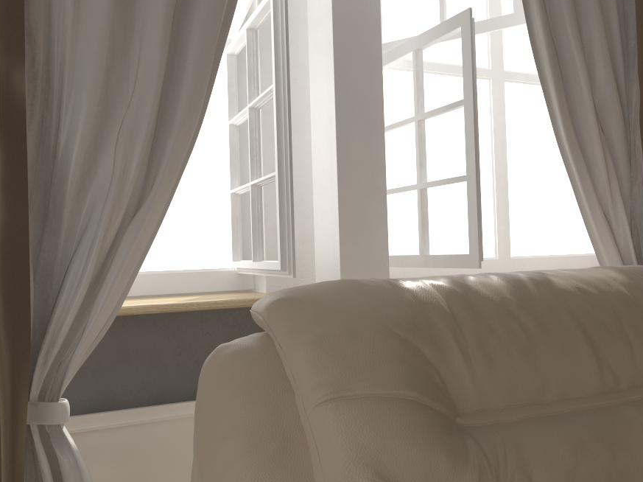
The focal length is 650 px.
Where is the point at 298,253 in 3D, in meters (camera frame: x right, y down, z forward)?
(-0.09, 0.05, 2.61)

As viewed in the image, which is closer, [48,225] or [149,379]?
[48,225]

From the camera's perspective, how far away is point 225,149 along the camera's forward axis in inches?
104

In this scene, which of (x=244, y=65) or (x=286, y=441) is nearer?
(x=286, y=441)

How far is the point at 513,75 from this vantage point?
3.28m

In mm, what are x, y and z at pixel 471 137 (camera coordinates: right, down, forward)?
(524, -363, 2298)

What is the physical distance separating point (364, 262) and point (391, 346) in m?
1.25

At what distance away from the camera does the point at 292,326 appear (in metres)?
1.13

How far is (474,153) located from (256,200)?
30.6 inches

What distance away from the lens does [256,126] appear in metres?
2.29

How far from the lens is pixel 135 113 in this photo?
1.62 meters

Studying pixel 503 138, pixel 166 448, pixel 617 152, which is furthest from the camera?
pixel 503 138

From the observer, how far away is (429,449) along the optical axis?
98 cm

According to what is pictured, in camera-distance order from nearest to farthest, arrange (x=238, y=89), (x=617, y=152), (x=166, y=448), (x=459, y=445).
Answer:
(x=459, y=445)
(x=166, y=448)
(x=617, y=152)
(x=238, y=89)

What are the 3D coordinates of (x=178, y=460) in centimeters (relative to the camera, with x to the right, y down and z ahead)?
(-50, 76, 227)

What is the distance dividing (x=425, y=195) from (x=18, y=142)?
62.4 inches

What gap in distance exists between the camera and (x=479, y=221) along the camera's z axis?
7.48ft

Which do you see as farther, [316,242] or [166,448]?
[316,242]

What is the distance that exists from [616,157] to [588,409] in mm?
1482

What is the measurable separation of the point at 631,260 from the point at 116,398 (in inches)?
75.3

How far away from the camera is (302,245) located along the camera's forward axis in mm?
2620

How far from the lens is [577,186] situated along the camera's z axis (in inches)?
92.2

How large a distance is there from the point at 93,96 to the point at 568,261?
2.64 metres
